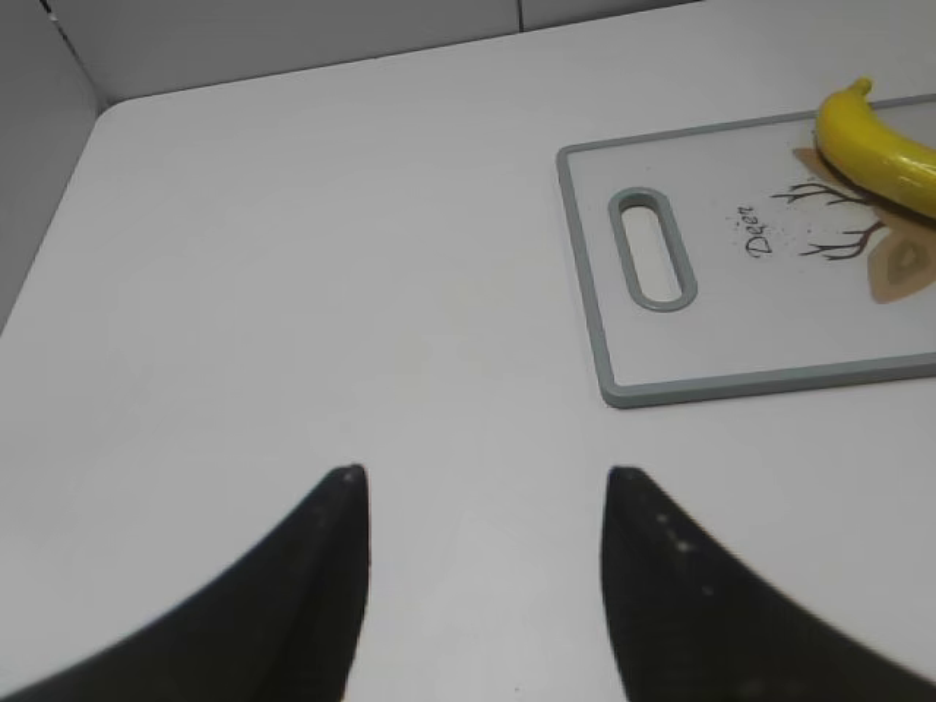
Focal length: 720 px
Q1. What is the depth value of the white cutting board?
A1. Estimated at 0.407 meters.

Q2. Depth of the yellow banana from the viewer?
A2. I'd say 0.430 meters.

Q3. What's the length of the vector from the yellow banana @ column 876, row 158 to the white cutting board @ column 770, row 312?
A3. 0.119 meters

